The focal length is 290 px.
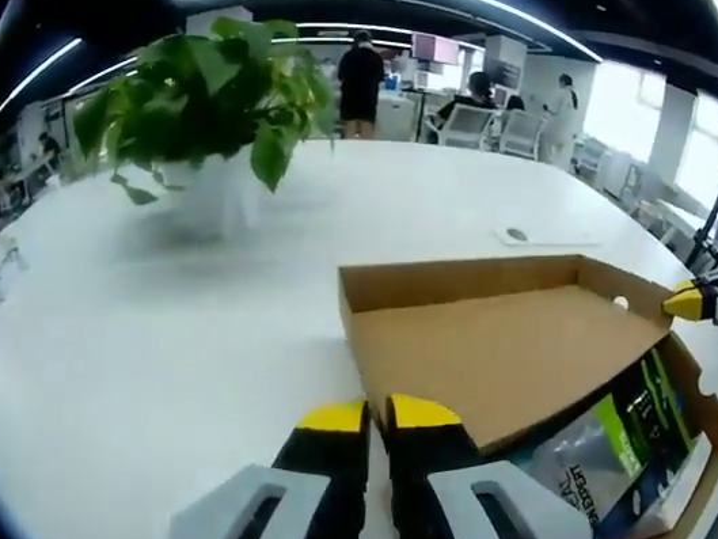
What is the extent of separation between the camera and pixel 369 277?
0.743ft

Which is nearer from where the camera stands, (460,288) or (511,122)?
(460,288)

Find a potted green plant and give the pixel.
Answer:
(208, 97)

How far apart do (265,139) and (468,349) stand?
9.98 inches

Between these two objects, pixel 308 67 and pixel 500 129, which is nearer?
pixel 308 67

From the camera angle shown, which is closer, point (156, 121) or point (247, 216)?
point (156, 121)

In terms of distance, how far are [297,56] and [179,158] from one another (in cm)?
21.9

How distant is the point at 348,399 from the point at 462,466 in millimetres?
163

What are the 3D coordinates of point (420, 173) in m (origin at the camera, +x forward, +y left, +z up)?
(0.632, -0.140, 0.225)

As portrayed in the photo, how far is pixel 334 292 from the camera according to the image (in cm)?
30.9

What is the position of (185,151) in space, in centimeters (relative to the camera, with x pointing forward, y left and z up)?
(25.0, 19.0, 12.6)

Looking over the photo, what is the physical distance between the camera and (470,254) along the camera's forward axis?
37.9cm

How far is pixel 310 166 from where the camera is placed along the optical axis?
0.627 m

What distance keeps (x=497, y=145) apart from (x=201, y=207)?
3196 mm

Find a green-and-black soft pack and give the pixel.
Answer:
(634,422)

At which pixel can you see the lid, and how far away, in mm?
[505, 349], 175 mm

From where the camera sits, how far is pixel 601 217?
1.886 feet

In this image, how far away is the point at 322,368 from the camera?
0.233 metres

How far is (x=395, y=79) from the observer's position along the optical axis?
13.410 feet

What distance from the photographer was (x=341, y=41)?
4.357 m
